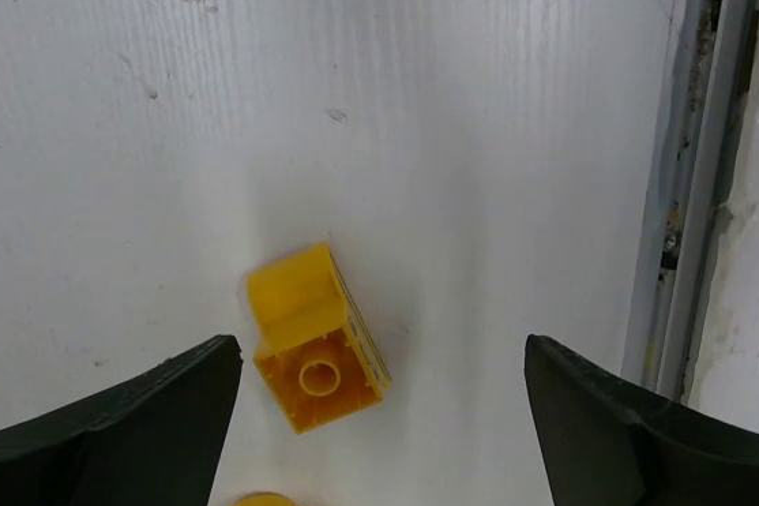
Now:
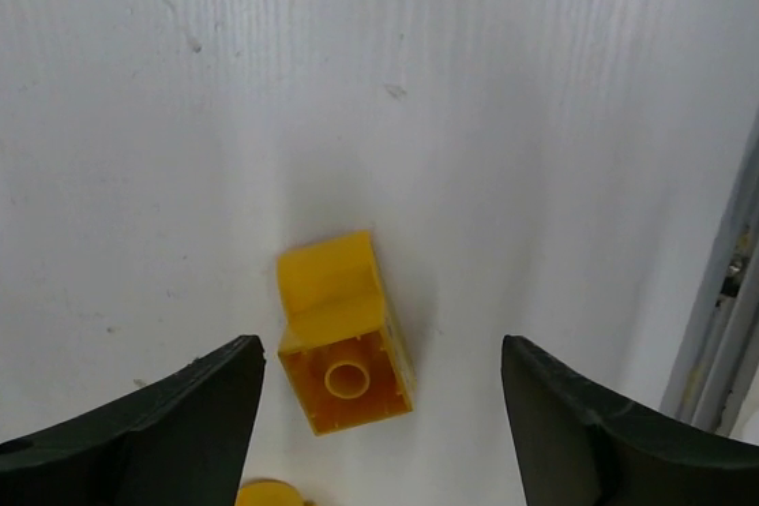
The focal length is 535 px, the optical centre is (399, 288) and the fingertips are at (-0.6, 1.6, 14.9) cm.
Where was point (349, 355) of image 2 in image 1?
[318, 354]
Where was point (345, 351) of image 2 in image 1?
[314, 351]
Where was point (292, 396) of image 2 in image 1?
[271, 399]
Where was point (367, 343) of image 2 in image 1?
[333, 341]
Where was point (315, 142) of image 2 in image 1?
[269, 167]
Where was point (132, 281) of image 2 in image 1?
[114, 315]
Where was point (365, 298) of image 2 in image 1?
[329, 301]
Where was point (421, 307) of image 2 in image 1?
[385, 307]
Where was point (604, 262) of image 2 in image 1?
[547, 249]
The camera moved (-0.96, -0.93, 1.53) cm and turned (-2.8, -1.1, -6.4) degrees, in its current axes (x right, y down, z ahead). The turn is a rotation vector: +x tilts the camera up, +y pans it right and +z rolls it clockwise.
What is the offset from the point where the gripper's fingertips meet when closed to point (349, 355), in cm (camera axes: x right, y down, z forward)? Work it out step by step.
Match in image 1: (318, 354)
Lens distortion: small
Corrected for the turn = (318, 354) rotated by (2.8, 1.1, 6.4) degrees = (323, 319)
Disparity in y = 319 − 355 = -36 px
Pixels from centre = 319 − 288 = 31 px
Depth = (focal length × move down − pixels from centre × move ahead) / disparity = (535 × (-0.93) − 31 × 1.53) / (-36) = (-497.55 − 47.43) / (-36) = -544.98 / (-36) = 15.1 cm
Right of the camera = (x − centre x) × depth / focal length = (349 − 399) × 15.1 / 535 = -1.4 cm
Down from the camera = (y − centre y) × depth / focal length = (355 − 288) × 15.1 / 535 = 1.9 cm
From the fingertips = (right, down, depth) − fingertips = (-1.4, 1.9, 15.1) − (-0.6, 1.6, 14.9) = (-0.8, 0.3, 0.2) cm
Is that point where the fingertips would close? yes
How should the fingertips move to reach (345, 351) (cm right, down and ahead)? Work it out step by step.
Match in image 1: (314, 351)
Lens distortion: small
Corrected for the turn = (314, 351) rotated by (2.8, 1.1, 6.4) degrees = (320, 315)
Disparity in y = 315 − 351 = -36 px
Pixels from centre = 315 − 288 = 27 px
Depth = (focal length × move down − pixels from centre × move ahead) / disparity = (535 × (-0.93) − 27 × 1.53) / (-36) = (-497.55 − 41.31) / (-36) = -538.86 / (-36) = 15.0 cm
Right of the camera = (x − centre x) × depth / focal length = (345 − 399) × 15.0 / 535 = -1.5 cm
Down from the camera = (y − centre y) × depth / focal length = (351 − 288) × 15.0 / 535 = 1.8 cm
From the fingertips = (right, down, depth) − fingertips = (-1.5, 1.8, 15.0) − (-0.6, 1.6, 14.9) = (-0.9, 0.2, 0.1) cm
Is that point where the fingertips would close? yes
